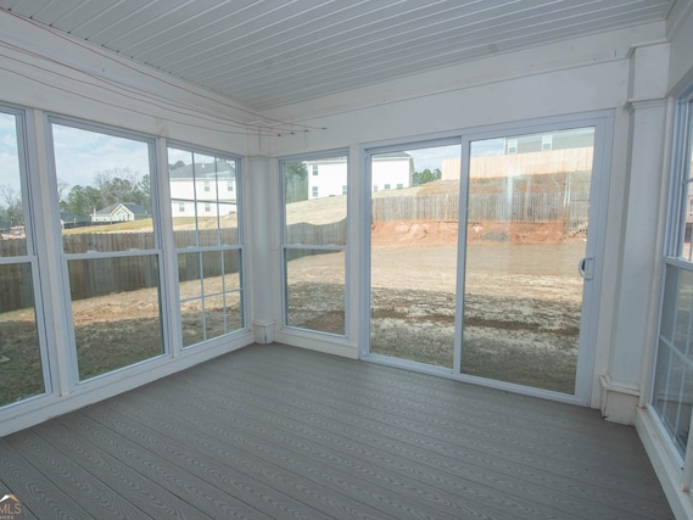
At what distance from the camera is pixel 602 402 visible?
8.64 feet

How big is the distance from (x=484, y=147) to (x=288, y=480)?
2.93 m

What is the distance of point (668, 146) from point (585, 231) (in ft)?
2.38

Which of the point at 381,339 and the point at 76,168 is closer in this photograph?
the point at 76,168

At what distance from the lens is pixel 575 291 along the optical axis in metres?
2.81

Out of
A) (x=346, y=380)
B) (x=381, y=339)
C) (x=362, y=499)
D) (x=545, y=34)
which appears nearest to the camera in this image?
(x=362, y=499)

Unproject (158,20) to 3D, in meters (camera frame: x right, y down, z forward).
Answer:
(-1.28, -1.63, 2.24)

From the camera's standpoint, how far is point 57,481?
186 cm

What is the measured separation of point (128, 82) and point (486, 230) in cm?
332

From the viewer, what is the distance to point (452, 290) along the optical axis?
3301 mm

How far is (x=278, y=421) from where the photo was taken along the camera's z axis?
97.4 inches

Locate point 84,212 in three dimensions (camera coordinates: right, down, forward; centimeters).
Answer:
(-212, -38, 264)

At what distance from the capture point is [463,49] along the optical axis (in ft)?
8.98

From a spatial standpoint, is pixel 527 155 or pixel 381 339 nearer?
pixel 527 155

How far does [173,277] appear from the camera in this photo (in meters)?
3.24

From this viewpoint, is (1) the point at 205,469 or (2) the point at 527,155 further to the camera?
(2) the point at 527,155

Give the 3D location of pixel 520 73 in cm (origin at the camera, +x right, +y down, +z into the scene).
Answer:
(139, -149, 275)

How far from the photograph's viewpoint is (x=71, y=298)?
8.43ft

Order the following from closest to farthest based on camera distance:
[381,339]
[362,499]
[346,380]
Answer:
[362,499] → [346,380] → [381,339]

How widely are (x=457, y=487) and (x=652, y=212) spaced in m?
2.20

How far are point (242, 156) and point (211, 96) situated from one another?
701 mm

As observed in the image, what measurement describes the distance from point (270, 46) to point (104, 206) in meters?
1.89

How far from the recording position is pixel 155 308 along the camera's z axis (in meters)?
3.20
